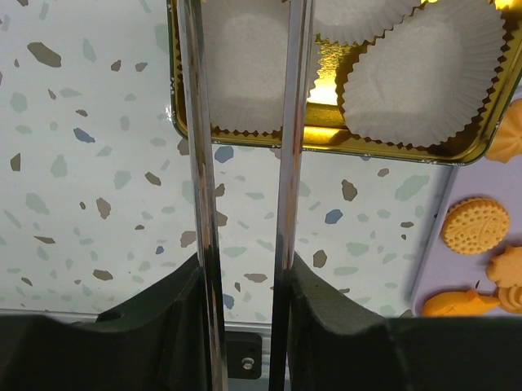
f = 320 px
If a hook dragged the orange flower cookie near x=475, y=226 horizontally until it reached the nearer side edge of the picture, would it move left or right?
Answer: Right.
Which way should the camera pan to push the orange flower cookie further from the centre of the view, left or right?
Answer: Left.
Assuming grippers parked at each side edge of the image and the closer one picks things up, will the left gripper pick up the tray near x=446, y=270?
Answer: No.
